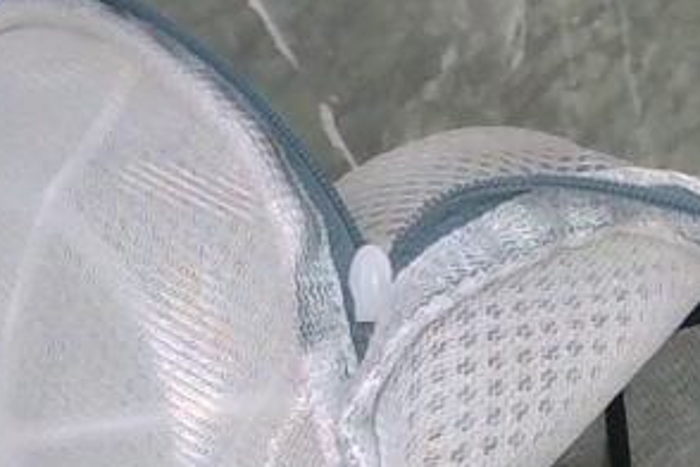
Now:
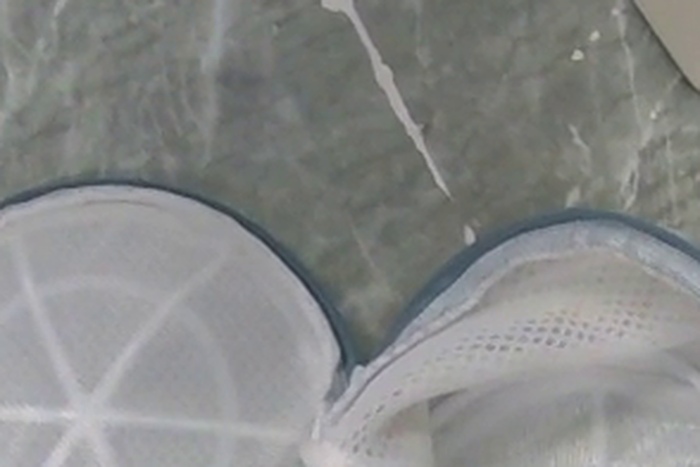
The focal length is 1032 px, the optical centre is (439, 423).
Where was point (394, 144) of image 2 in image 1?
[220, 1]
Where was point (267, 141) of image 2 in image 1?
hidden
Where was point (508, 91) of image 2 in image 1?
out of view
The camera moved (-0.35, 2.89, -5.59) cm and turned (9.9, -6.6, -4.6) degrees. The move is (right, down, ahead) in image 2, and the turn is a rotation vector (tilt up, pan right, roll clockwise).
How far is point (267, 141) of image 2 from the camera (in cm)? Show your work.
Match in image 1: hidden, so can't triangulate
Estimated depth ≈ 36.1 cm
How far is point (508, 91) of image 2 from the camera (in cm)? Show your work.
Match in image 1: out of view, so can't triangulate
Estimated depth ≈ 37.4 cm
